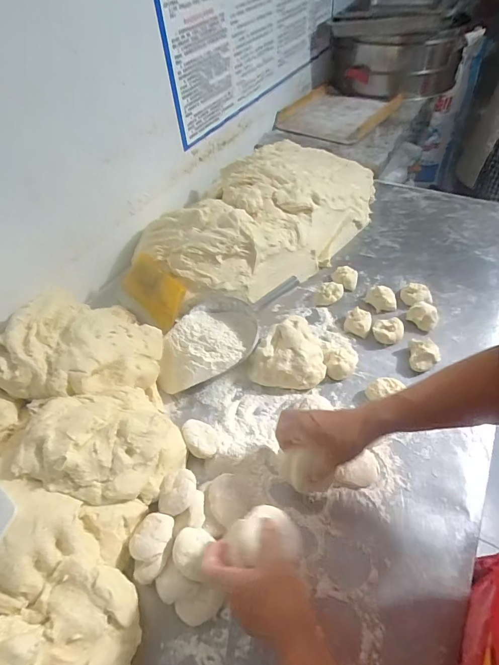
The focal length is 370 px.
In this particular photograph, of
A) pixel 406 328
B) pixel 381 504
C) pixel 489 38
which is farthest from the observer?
pixel 489 38

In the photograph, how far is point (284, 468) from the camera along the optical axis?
1.592ft

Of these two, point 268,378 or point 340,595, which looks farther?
point 268,378

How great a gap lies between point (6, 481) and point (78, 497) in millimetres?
86

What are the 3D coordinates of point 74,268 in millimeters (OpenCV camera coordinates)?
(-346, -126, 741)

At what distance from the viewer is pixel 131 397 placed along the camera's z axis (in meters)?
0.55

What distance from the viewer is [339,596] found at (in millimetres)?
431

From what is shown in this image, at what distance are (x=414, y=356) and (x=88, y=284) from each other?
0.64 metres

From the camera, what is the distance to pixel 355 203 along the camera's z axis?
897 millimetres

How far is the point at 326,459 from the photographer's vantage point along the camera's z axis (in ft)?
1.46

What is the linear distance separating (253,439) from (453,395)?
28.8cm

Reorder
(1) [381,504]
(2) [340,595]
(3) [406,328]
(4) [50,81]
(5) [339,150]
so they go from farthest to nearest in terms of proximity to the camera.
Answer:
(5) [339,150], (3) [406,328], (4) [50,81], (1) [381,504], (2) [340,595]

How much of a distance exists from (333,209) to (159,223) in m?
0.38

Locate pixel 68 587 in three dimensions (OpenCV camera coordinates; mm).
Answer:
(-194, 274, 403)

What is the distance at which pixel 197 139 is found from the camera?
90.9 cm

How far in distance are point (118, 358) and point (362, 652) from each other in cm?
47.5

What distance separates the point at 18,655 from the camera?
1.151ft

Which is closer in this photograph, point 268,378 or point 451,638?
point 451,638

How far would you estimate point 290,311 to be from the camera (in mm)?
753

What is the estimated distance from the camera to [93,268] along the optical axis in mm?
779

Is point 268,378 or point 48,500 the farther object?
point 268,378

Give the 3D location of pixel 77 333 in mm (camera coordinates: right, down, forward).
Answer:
(-262, 1, 570)

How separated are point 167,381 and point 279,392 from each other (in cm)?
19.3
